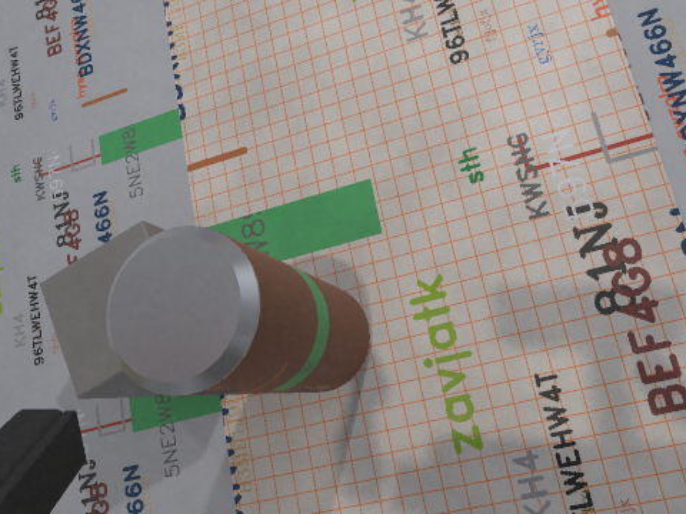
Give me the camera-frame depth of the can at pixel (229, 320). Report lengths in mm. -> approx. 189 millimetres
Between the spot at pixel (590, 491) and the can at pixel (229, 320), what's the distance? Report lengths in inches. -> approx. 7.2 inches
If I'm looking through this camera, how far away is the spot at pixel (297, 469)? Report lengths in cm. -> approx. 31.2 centimetres
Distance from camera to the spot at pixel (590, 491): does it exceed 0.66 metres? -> no
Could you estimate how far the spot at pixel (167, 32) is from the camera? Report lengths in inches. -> approx. 15.3 inches
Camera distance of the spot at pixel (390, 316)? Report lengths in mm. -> approx. 312 millimetres
